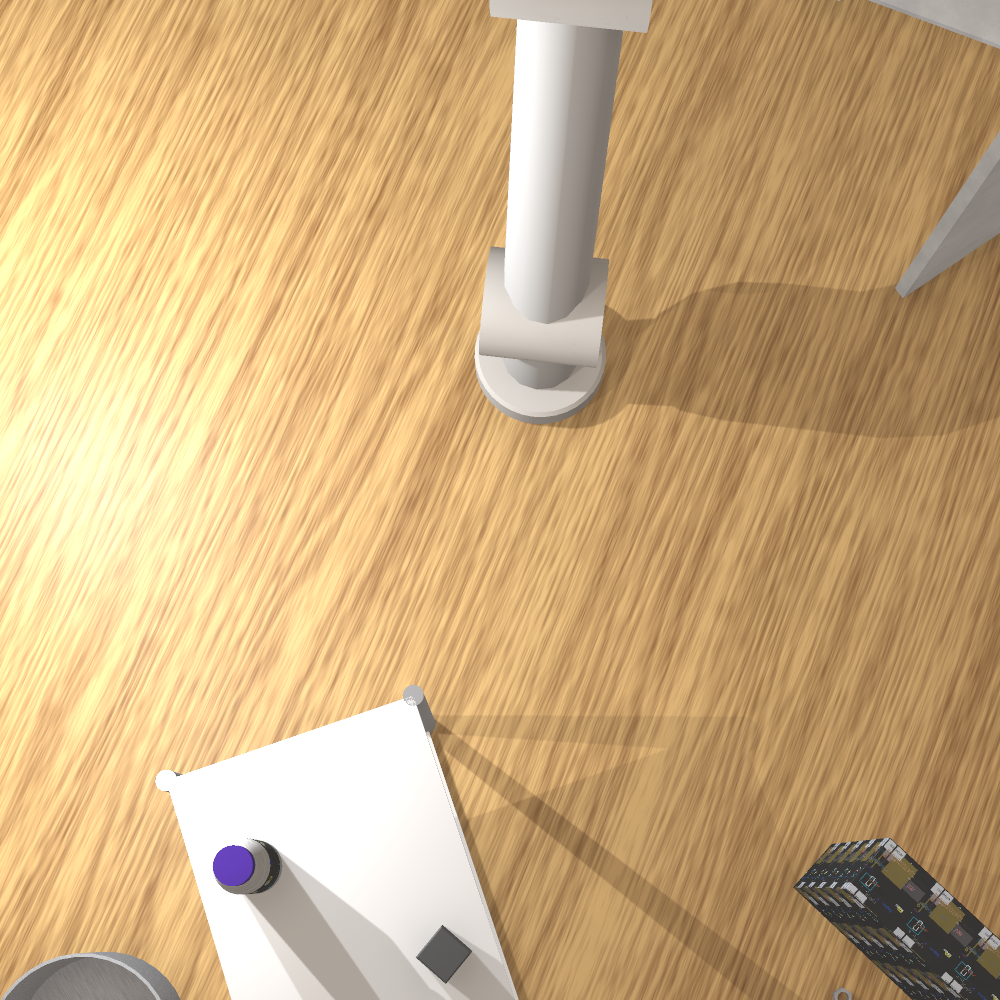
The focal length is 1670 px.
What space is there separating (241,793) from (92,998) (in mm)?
362

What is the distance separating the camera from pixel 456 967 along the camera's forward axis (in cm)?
131.9

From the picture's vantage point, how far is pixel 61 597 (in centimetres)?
168.4

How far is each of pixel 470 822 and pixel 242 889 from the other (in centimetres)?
40.2

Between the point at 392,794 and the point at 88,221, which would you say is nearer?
the point at 392,794

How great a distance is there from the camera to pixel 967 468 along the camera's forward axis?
171.4 cm

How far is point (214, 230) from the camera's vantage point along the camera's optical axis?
1772 millimetres

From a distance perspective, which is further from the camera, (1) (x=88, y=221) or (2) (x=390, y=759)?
(1) (x=88, y=221)

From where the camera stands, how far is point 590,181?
1.35m

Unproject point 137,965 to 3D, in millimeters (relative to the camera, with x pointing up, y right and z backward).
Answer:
(-433, -337, -1549)

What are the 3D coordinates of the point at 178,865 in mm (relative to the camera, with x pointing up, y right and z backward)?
(-356, -314, -1625)

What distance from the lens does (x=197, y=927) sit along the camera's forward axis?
1612 mm

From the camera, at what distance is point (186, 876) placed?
1.62m

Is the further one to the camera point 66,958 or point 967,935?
point 66,958

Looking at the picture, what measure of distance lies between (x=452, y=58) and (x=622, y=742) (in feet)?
2.49

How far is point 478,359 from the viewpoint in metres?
1.70

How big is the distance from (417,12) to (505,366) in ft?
1.41

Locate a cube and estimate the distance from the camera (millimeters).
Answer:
(444, 954), 1321 millimeters
